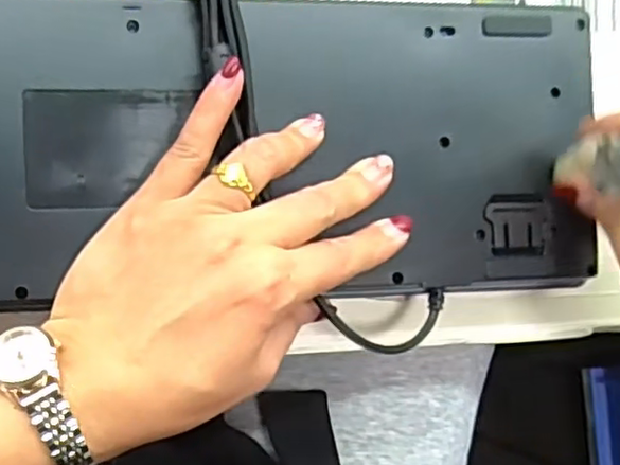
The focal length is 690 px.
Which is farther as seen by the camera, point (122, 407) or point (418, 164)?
point (418, 164)

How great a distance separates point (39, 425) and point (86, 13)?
0.567 ft

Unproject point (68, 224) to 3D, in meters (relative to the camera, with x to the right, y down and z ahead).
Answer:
(-0.101, -0.004, 0.279)

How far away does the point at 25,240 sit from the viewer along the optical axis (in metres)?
0.272

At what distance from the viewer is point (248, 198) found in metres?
0.271

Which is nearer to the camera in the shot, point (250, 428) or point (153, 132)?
point (153, 132)

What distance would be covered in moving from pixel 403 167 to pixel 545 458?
638mm

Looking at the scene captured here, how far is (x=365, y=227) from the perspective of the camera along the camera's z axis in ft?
1.048

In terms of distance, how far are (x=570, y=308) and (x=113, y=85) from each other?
0.890ft

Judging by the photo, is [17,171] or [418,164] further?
[418,164]

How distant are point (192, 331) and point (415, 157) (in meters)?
0.143

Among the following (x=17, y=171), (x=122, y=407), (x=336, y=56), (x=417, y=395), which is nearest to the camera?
(x=122, y=407)

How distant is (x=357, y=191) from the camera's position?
1.014 feet

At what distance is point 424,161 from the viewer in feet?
1.115

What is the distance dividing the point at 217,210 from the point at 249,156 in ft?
0.079

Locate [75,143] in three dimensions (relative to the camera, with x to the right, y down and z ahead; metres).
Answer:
(-0.099, -0.038, 0.283)

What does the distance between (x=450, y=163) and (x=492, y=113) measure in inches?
1.23

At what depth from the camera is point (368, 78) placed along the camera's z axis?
33.2cm

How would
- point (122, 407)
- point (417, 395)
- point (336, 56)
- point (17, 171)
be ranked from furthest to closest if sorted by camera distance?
point (417, 395) > point (336, 56) > point (17, 171) > point (122, 407)

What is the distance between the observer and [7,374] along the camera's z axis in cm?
23.2

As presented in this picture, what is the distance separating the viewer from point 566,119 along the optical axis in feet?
1.209

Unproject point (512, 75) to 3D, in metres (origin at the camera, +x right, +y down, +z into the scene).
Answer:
(0.090, -0.072, 0.359)

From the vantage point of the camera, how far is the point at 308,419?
0.399m
